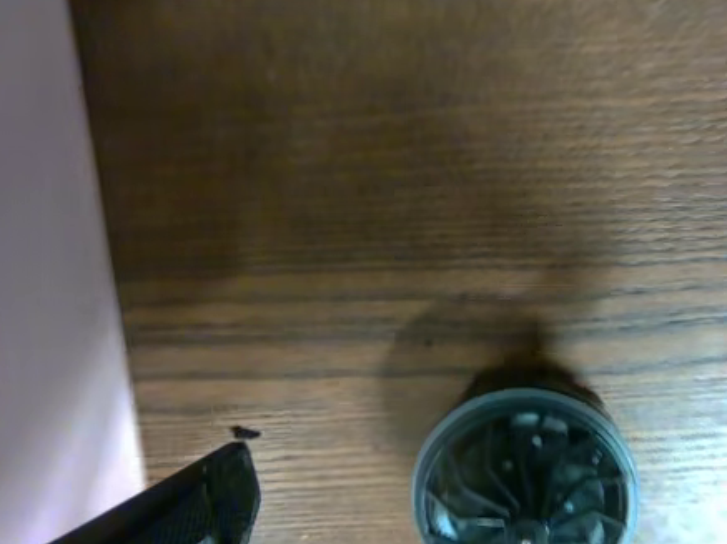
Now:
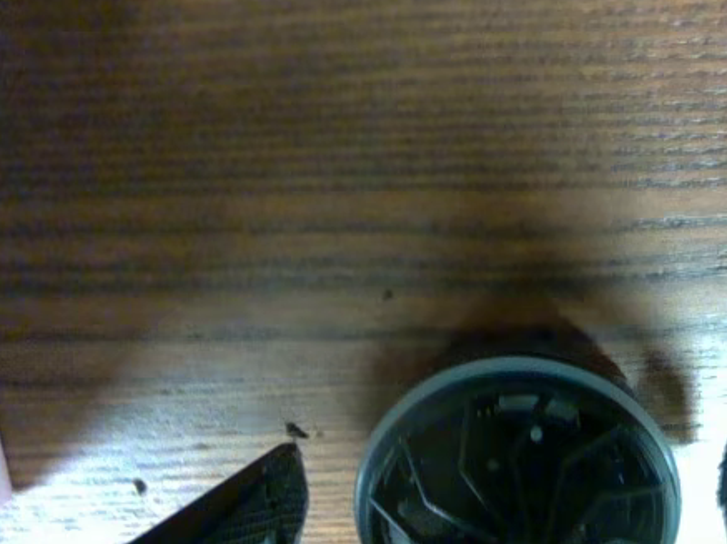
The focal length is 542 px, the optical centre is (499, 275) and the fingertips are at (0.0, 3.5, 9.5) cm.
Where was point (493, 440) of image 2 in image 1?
[508, 447]
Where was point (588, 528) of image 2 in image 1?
[573, 506]
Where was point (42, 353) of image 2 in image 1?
[176, 387]
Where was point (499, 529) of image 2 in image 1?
[513, 507]
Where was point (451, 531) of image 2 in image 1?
[480, 510]
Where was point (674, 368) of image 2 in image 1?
[639, 396]
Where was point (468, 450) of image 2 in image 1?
[491, 454]
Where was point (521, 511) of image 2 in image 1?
[527, 495]
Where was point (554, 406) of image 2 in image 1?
[550, 423]
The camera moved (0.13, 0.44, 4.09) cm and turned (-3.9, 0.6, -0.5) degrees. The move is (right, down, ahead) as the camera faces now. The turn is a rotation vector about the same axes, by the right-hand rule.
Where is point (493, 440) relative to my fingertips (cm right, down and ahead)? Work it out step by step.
Same point in image 1: (508, 447)
Lens distortion: small
With the camera's turn undone = (508, 447) rotated by (3.9, -0.6, 0.5) degrees = (501, 407)
Parallax in y = 407 - 440 = -33 px
Pixels from centre = 407 - 275 = 132 px
Depth = (focal length * move down - pixels from centre * move ahead) / parallax = (542 * 0.44 - 132 * 4.09) / (-33) = (238.48 - 539.88) / (-33) = -301.4 / (-33) = 9.1 cm
Right of the camera = (x - centre x) * depth / focal length = (493 - 499) * 9.1 / 542 = -0.1 cm
Down from the camera = (y - centre y) * depth / focal length = (440 - 275) * 9.1 / 542 = 2.8 cm
Offset = (right, down, depth) - fingertips = (-0.1, 2.8, 9.1) - (0.0, 3.5, 9.5) = (-0.1, -0.7, -0.4) cm
Between the fingers? yes
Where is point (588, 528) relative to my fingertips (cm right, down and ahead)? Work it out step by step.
Same point in image 1: (573, 506)
Lens distortion: small
With the camera's turn undone = (573, 506) rotated by (3.9, -0.6, 0.5) degrees = (564, 464)
Parallax in y = 464 - 528 = -64 px
Pixels from centre = 464 - 275 = 189 px
Depth = (focal length * move down - pixels from centre * move ahead) / parallax = (542 * 0.44 - 189 * 4.09) / (-64) = (238.48 - 773.01) / (-64) = -534.53 / (-64) = 8.4 cm
Right of the camera = (x - centre x) * depth / focal length = (588 - 499) * 8.4 / 542 = 1.4 cm
Down from the camera = (y - centre y) * depth / focal length = (528 - 275) * 8.4 / 542 = 3.9 cm
Offset = (right, down, depth) - fingertips = (1.4, 3.9, 8.4) - (0.0, 3.5, 9.5) = (1.4, 0.4, -1.1) cm
Between the fingers? yes
